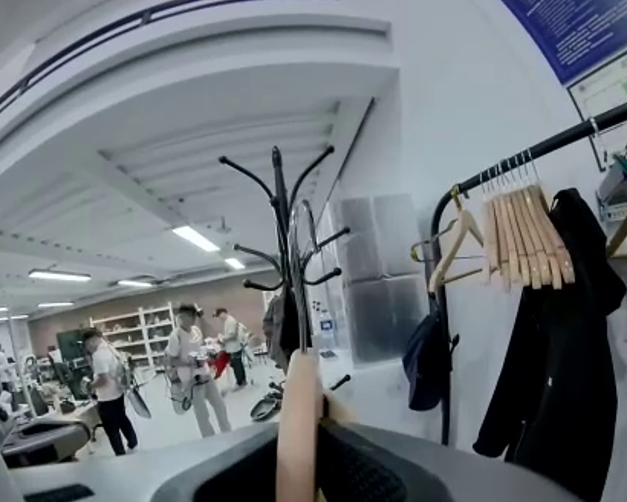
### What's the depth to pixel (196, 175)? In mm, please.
2153 millimetres.

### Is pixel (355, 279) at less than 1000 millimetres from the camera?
Yes.

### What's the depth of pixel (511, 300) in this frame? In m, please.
0.580 metres.

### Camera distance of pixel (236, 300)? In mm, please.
4956 millimetres.

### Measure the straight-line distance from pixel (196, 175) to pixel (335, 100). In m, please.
1.433 metres.

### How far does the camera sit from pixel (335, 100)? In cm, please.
158.7 centimetres.

